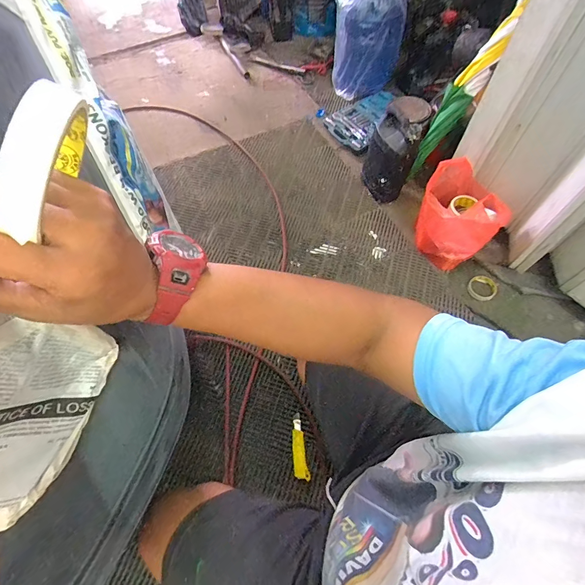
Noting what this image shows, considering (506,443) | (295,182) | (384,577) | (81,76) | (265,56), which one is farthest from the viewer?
(265,56)

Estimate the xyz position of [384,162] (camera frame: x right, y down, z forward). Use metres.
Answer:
(0.328, -0.467, 1.226)

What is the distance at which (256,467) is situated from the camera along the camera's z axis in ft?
2.925

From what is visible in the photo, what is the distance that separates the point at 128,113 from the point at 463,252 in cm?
160.5

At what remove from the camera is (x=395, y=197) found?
1.302m

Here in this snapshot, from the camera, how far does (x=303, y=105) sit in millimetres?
1651

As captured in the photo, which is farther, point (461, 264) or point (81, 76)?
point (461, 264)

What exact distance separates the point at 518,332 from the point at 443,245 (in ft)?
1.156

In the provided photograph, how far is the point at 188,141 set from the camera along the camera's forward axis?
1542mm

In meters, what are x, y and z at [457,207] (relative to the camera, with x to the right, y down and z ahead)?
(0.557, -0.289, 1.161)

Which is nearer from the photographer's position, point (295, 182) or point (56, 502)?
point (56, 502)

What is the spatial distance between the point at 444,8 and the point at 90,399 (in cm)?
218.9

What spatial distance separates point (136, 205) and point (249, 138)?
1137 millimetres

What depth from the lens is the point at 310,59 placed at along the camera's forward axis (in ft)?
5.671

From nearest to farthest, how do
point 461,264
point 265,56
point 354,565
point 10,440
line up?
point 10,440 < point 354,565 < point 461,264 < point 265,56

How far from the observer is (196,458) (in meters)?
0.892

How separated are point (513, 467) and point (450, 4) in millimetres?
2094

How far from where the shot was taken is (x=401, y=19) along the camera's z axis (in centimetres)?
138.2

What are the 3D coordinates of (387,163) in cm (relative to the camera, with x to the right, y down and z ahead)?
(33.7, -46.0, 121.8)

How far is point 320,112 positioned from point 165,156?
746mm

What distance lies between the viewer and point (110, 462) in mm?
395

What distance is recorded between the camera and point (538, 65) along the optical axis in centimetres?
86.4
